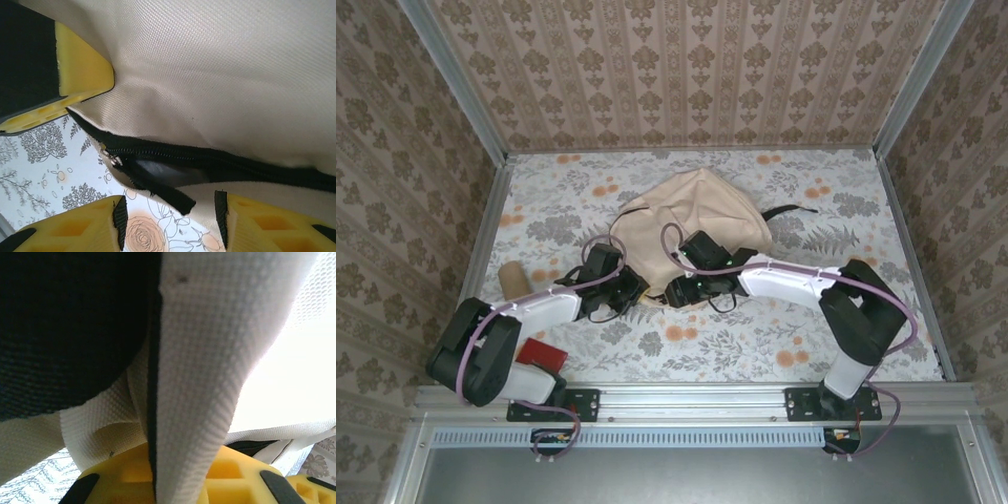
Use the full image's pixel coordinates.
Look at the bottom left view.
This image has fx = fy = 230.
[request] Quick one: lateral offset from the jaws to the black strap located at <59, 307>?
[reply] left: 1.0 inches
